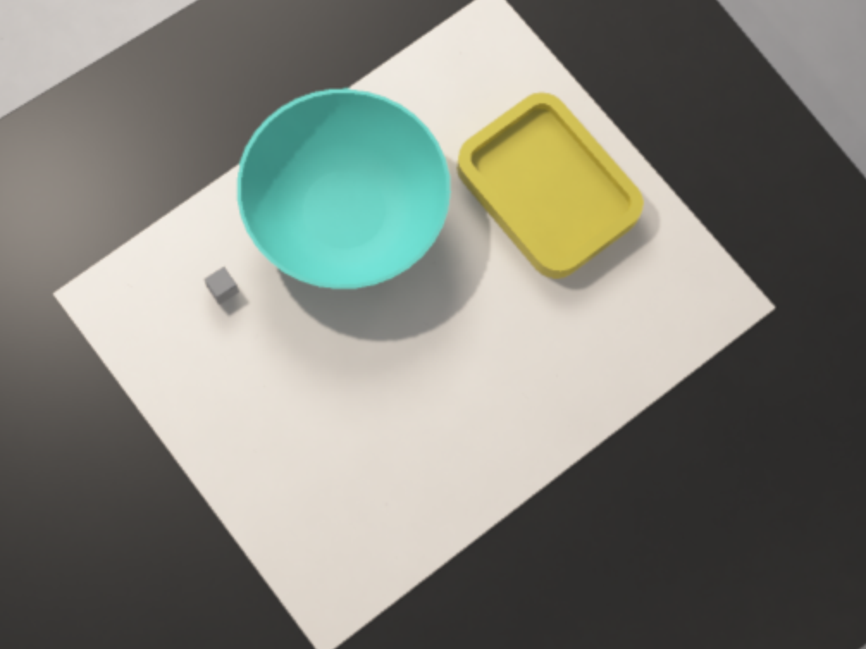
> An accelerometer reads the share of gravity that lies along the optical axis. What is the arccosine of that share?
About 17 deg.
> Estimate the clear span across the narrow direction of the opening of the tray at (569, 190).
About 7.5 cm.
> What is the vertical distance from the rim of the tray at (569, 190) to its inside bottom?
About 0.9 cm.
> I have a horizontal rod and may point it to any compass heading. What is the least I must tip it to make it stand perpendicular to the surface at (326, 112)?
About 29 deg.
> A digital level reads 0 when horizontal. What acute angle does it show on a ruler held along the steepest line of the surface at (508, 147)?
About 0 deg.
